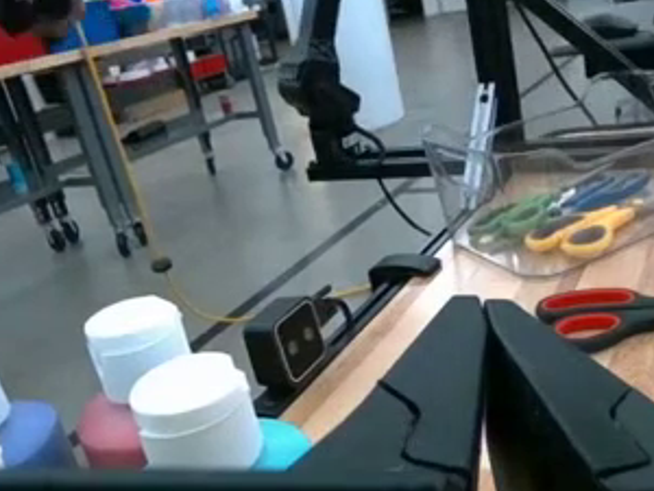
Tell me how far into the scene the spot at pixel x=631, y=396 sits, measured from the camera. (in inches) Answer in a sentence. The distance between the lens and the spot at pixel x=631, y=396 is 2.7in.
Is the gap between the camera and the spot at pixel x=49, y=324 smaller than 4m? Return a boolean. true
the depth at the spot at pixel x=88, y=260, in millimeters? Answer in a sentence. Relative to the camera, the spot at pixel x=88, y=260 sits at a depth of 3215mm.
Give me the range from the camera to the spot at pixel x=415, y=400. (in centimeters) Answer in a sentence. The spot at pixel x=415, y=400 lies at roughly 7.1cm from the camera.
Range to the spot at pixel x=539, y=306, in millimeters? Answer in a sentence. The spot at pixel x=539, y=306 appears at a camera distance of 499mm.
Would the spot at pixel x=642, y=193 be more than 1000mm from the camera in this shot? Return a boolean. false
